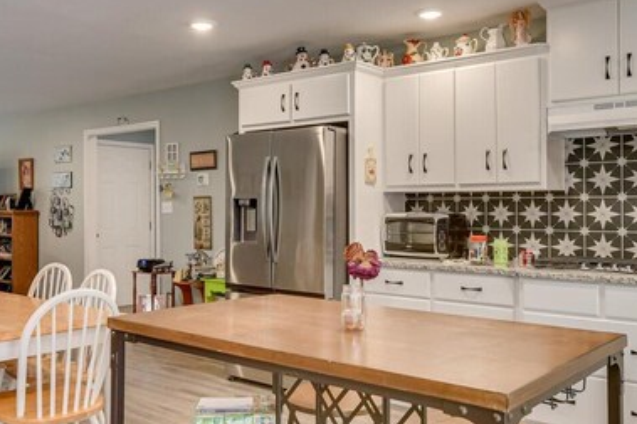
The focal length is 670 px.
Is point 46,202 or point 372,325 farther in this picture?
point 46,202

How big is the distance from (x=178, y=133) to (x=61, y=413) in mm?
4047

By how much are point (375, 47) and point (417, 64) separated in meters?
0.36

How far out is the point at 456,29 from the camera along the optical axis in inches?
173

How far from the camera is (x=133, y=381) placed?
472cm

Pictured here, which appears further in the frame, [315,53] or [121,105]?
[121,105]

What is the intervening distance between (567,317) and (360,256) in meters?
1.90

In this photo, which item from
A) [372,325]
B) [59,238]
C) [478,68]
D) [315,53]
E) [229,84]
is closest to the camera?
[372,325]

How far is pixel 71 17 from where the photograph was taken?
393 centimetres

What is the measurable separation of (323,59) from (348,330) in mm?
2916

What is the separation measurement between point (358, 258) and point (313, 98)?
2.61m

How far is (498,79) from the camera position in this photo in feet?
13.0

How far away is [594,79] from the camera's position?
3.61m

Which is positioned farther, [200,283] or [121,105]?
[121,105]

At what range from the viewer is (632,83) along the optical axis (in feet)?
11.5

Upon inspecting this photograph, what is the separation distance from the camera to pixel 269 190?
15.0 feet

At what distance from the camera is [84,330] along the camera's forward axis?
2.67m

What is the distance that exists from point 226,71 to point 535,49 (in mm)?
2730

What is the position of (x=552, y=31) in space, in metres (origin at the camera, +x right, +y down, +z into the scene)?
(1.29, -1.00, 3.75)

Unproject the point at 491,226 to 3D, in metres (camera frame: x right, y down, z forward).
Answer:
(1.10, 0.09, 4.37)

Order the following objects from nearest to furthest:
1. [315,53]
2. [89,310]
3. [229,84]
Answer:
[89,310]
[315,53]
[229,84]

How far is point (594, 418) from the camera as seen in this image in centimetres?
349

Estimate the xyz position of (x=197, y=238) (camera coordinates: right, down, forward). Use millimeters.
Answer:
(-1116, 236, 6153)
